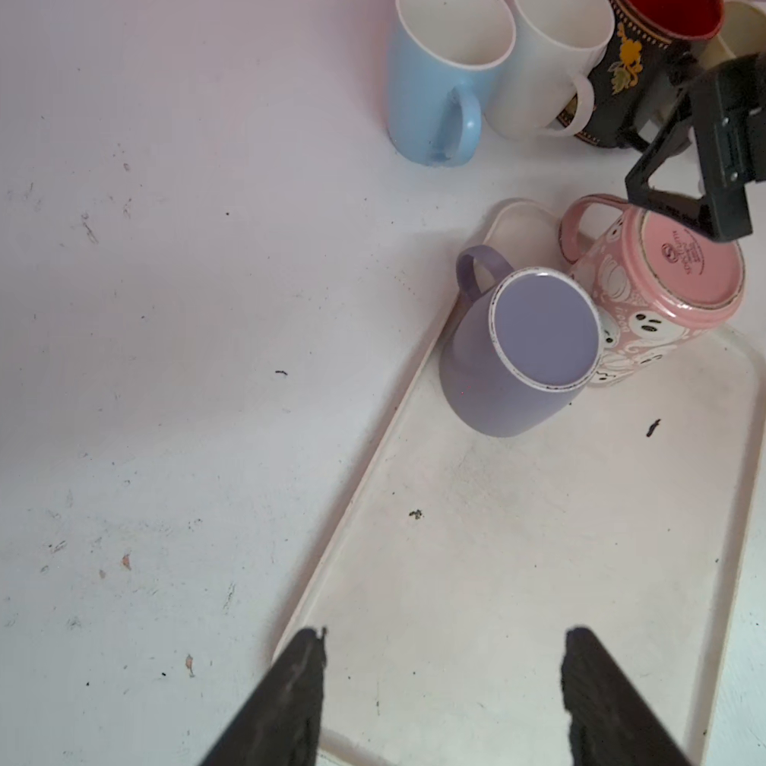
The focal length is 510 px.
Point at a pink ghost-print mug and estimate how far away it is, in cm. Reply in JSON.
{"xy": [659, 280], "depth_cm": 28.9}
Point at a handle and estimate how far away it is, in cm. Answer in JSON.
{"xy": [482, 254], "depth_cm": 33.2}
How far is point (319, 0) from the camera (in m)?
0.44
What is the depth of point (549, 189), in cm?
44.7
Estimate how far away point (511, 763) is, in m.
0.30
